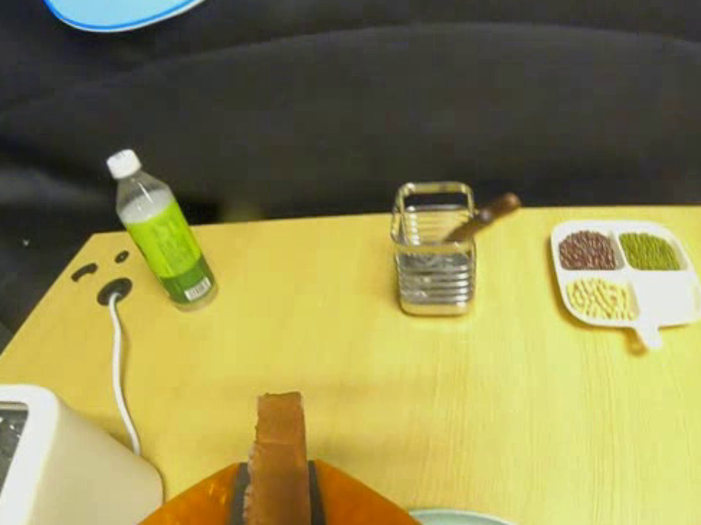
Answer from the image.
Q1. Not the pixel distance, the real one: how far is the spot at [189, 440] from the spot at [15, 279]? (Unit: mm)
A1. ~690 mm

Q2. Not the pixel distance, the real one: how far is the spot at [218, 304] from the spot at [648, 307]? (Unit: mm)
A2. ~463 mm

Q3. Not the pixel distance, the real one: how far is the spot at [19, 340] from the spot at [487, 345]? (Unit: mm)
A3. ~586 mm

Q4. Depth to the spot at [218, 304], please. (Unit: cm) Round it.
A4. ~52 cm

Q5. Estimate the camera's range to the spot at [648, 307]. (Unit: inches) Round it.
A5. ~15 in

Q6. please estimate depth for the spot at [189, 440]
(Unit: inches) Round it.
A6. ~14 in

